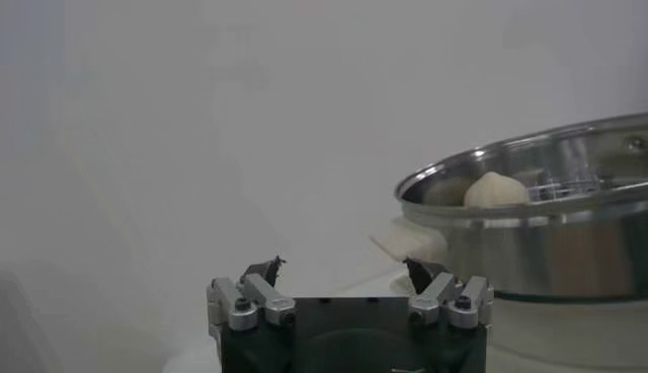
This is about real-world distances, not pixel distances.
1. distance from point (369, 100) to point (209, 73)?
approx. 28.7 centimetres
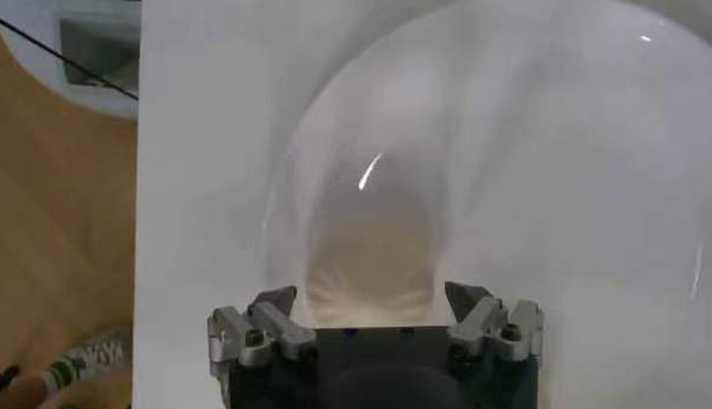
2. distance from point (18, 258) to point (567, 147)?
approx. 141.0 centimetres
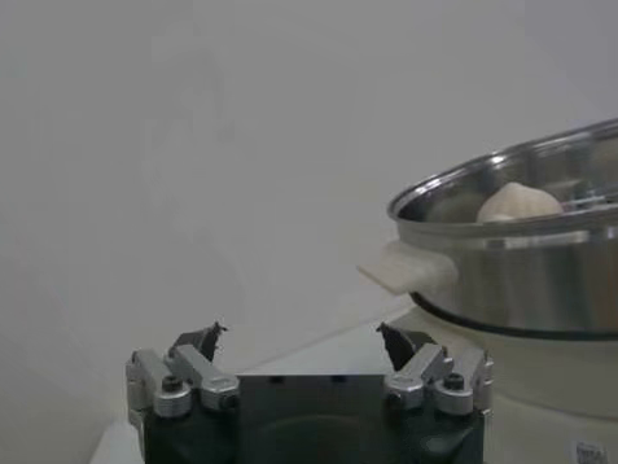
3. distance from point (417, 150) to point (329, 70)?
approx. 18.2 centimetres
